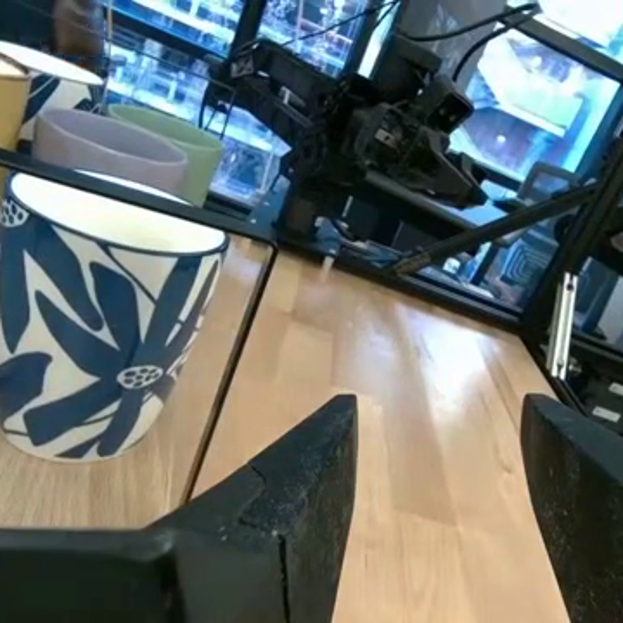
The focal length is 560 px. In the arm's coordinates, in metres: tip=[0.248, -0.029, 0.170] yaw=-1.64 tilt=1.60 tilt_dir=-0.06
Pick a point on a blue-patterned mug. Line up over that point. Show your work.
Blue-patterned mug: at (106, 267)
Where the gripper would land: below the picture
Gap right in the picture: about -0.110 m
Gap up in the picture: about 0.114 m
Picture right, in the arm's axes = (cos(yaw), sin(yaw)) = (cos(-1.64), sin(-1.64)) = (-0.069, -0.998)
Picture up, in the arm's axes = (-sin(yaw), cos(yaw)) = (0.998, -0.069)
Move = gap right * picture right + gap up * picture up = -0.110 * (-0.069, -0.998) + 0.114 * (0.998, -0.069) = (0.121, 0.102) m
Goal = tip + move = (0.248, -0.029) + (0.121, 0.102) = (0.369, 0.073) m
Length of the move = sqrt(0.121^2 + 0.102^2) = 0.158 m
Lined up before the move (within 0.02 m)? 0.158 >= 0.02, so no
